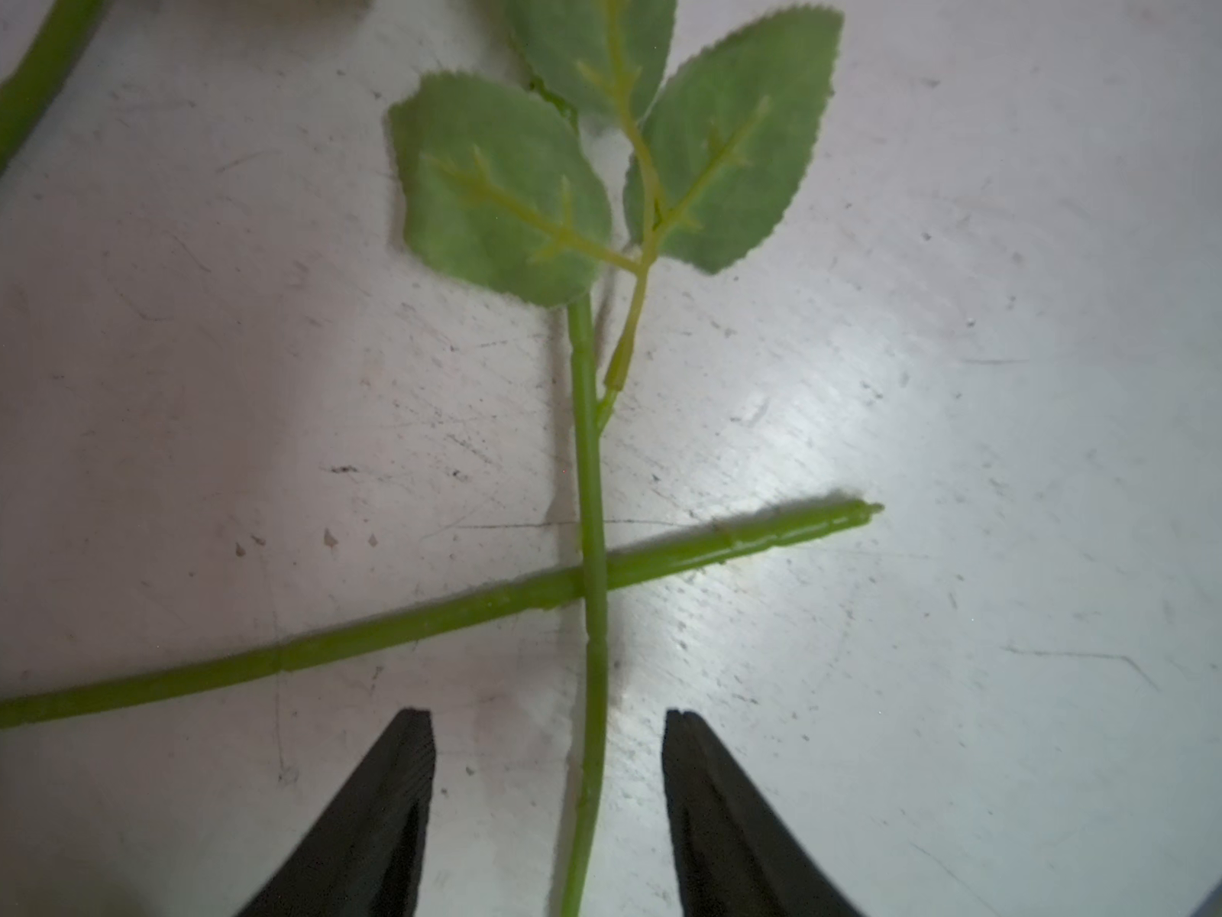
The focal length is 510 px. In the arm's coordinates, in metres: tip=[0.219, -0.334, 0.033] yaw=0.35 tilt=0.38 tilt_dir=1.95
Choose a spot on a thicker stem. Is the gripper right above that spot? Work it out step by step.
Thicker stem: at (284, 655)
Spot straight below the gripper: (544, 678)
Gap right in the picture ≈ -0.058 m
Gap up in the picture ≈ 0.006 m
Picture right, in the arm's axes = (cos(yaw), sin(yaw)) = (cos(0.35), sin(0.35)) = (0.939, 0.343)
Picture up, in the arm's axes = (-sin(yaw), cos(yaw)) = (-0.343, 0.939)
Move = gap right × picture right + gap up × picture up = -0.058 × (0.939, 0.343) + 0.006 × (-0.343, 0.939) = (-0.057, -0.014) m
Goal = tip + move = (0.219, -0.334) + (-0.057, -0.014) = (0.162, -0.348) m
Distance to move = √((-0.057)² + (-0.014)²) = 0.059 m
Lined up (within 0.02 m)? 0.059 ≥ 0.02, so no
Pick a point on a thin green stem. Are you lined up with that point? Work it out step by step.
Thin green stem: at (588, 477)
Spot straight below the gripper: (544, 678)
Gap right in the picture ≈ 0.010 m
Gap up in the picture ≈ 0.044 m
Picture right, in the arm's axes = (cos(yaw), sin(yaw)) = (cos(0.35), sin(0.35)) = (0.939, 0.343)
Picture up, in the arm's axes = (-sin(yaw), cos(yaw)) = (-0.343, 0.939)
Move = gap right × picture right + gap up × picture up = 0.010 × (0.939, 0.343) + 0.044 × (-0.343, 0.939) = (-0.006, 0.045) m
Goal = tip + move = (0.219, -0.334) + (-0.006, 0.045) = (0.213, -0.289) m
Distance to move = √((-0.006)² + 0.045²) = 0.045 m
Lined up (within 0.02 m)? 0.045 ≥ 0.02, so no
